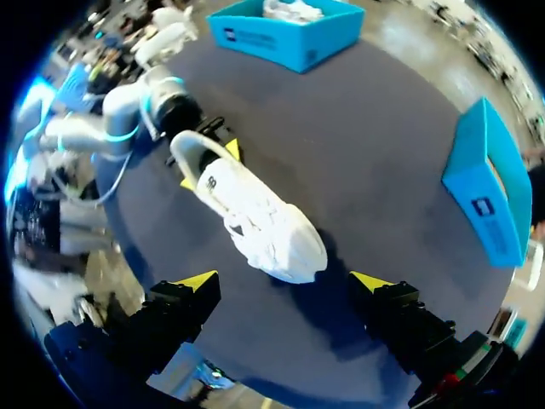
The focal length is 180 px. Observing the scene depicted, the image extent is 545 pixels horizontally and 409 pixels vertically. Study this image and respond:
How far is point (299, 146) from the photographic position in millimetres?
314

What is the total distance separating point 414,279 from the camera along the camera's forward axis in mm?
261

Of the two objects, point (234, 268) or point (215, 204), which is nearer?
point (215, 204)

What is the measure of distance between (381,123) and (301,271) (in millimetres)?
330

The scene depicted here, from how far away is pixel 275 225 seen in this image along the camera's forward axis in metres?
0.202

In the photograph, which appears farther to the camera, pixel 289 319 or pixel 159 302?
pixel 289 319

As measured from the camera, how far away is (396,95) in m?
0.313

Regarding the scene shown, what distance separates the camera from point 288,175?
0.308 m

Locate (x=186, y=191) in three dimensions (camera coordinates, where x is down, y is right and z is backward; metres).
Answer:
(-0.037, -0.199, -0.323)

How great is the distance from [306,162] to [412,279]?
1.002 ft

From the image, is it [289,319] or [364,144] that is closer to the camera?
[289,319]

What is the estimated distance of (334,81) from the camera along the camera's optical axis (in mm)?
329

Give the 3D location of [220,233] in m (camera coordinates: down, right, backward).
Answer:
(0.044, -0.115, -0.305)

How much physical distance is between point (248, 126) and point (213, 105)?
125mm

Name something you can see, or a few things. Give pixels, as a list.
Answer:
- teal shoebox (490, 182)

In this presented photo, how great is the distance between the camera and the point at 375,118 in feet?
1.013

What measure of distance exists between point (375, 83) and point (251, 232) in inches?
17.46

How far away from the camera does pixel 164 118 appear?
0.215m
